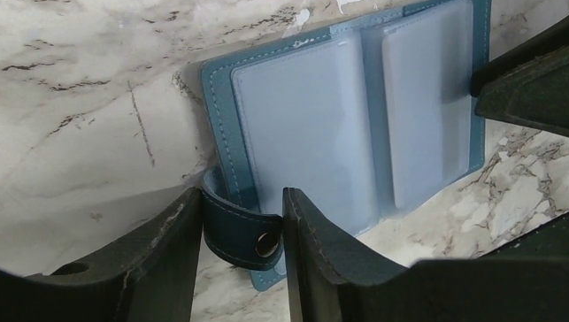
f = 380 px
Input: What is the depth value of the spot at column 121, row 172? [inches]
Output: 5.3 in
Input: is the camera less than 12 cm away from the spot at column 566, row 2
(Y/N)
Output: N
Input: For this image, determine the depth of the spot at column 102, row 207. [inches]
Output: 5.3 in
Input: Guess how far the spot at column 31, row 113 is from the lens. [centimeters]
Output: 11.5 cm
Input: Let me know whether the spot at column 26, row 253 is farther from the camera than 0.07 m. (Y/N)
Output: Y
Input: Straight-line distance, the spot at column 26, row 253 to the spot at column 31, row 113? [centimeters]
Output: 4.9 cm
